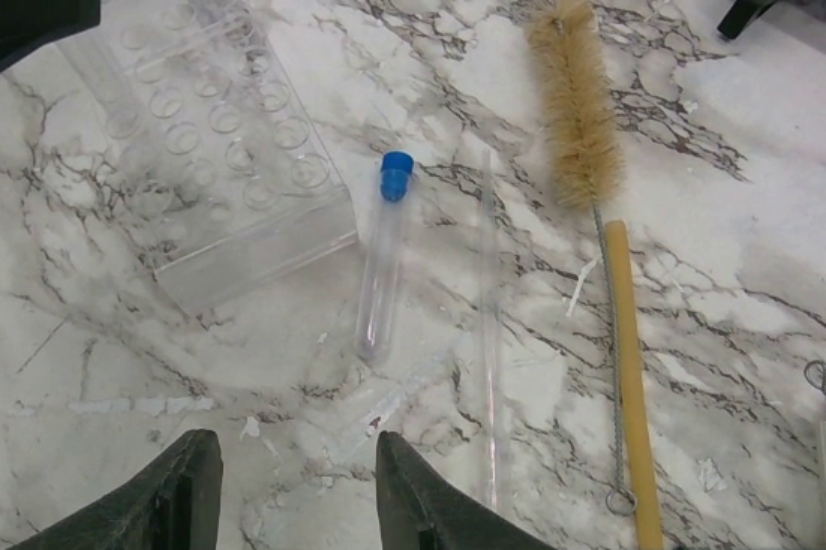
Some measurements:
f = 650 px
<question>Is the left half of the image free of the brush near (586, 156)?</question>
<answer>yes</answer>
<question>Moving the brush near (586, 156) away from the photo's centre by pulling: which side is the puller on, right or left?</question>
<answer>right</answer>
